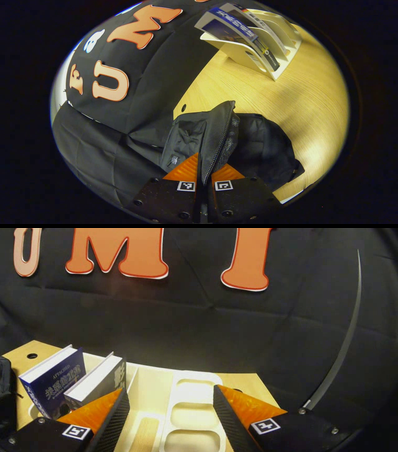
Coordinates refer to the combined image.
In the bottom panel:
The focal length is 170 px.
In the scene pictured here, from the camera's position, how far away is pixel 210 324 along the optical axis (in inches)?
21.06

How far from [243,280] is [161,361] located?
1.396ft

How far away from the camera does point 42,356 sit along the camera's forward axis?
0.485 metres

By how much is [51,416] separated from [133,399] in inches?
8.14

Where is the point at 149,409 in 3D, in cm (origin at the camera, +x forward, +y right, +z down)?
(38.8, -11.4, 20.8)

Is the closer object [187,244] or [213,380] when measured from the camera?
[213,380]

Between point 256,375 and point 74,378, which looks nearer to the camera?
point 74,378

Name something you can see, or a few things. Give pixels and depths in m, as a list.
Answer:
- bookshelf (192, 415): 0.249 m
- blue book (54, 382): 0.200 m

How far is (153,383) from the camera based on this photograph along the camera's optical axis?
35.4cm

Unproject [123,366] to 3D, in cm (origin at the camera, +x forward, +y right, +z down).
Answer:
(29.8, -14.1, 6.2)

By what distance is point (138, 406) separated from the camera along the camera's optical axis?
382 millimetres

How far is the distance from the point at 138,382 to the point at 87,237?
0.497 metres

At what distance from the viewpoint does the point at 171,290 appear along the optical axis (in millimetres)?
461

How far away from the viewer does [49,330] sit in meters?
0.518

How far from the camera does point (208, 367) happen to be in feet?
2.110

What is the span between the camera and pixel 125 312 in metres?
0.491

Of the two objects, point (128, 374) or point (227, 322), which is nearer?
point (128, 374)

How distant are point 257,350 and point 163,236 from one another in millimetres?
536
